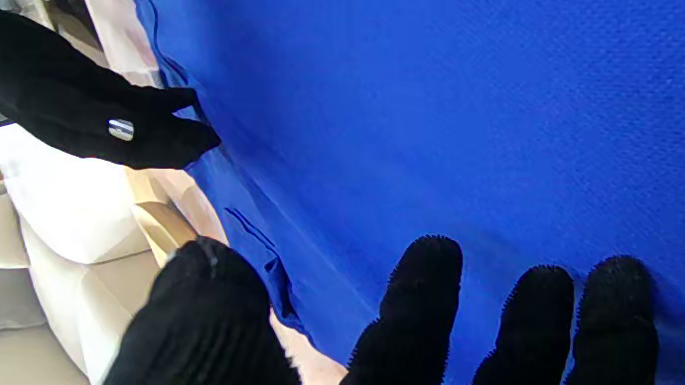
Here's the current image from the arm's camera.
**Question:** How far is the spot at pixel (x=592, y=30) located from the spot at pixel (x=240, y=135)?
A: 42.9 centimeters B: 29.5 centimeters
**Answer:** B

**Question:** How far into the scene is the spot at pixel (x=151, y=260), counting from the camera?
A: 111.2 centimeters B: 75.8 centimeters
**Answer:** B

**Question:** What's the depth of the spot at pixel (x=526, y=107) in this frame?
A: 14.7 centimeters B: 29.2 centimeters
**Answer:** A

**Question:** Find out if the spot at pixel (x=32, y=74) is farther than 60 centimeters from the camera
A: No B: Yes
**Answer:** A

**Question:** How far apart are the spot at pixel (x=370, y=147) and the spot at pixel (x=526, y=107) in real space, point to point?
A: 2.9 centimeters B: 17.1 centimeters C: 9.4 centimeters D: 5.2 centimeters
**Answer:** C

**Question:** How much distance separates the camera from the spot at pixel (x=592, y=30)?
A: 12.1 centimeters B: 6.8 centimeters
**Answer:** A

